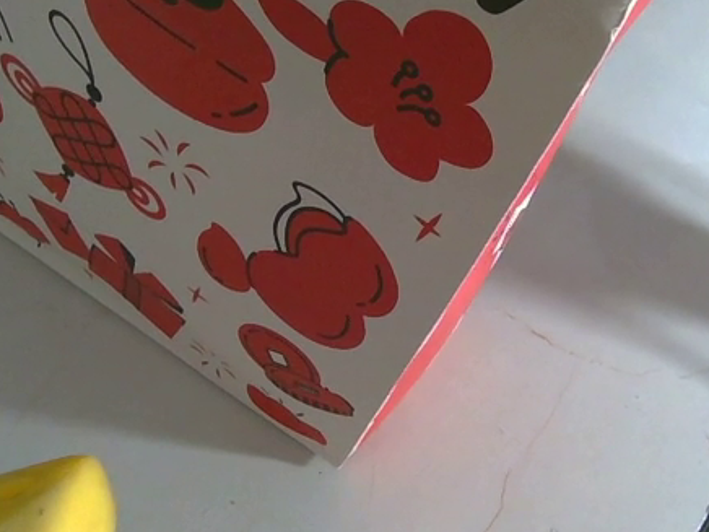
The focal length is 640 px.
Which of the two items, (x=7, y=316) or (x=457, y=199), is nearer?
(x=457, y=199)

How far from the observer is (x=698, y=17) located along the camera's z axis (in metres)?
0.542

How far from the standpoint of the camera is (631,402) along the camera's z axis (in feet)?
1.083

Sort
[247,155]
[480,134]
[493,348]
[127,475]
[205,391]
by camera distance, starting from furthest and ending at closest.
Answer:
1. [493,348]
2. [205,391]
3. [127,475]
4. [247,155]
5. [480,134]

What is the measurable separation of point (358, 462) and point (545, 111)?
8.59 inches

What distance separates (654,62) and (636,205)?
16.3 cm

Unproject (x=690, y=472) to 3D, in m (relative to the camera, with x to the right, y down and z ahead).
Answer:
(0.172, 0.106, 0.315)

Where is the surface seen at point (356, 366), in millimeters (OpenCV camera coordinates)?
(1, 33, 210)

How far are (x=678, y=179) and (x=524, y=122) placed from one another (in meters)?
0.372

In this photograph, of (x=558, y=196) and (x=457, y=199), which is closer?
(x=457, y=199)

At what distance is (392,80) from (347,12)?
15 mm

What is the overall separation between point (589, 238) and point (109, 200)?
278 mm

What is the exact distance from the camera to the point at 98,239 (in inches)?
10.11

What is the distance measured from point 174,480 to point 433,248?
183 millimetres

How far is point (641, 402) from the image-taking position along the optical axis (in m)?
0.331

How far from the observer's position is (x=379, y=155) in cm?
13.7

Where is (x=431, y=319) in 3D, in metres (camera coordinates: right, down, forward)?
(0.021, 0.014, 0.169)

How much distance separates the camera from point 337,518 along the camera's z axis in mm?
278

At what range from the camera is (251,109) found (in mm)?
150

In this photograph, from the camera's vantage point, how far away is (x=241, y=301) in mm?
223

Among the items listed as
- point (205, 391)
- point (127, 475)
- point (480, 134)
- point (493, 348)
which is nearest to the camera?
point (480, 134)

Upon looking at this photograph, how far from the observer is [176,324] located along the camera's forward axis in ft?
0.894

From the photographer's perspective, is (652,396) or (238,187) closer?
(238,187)
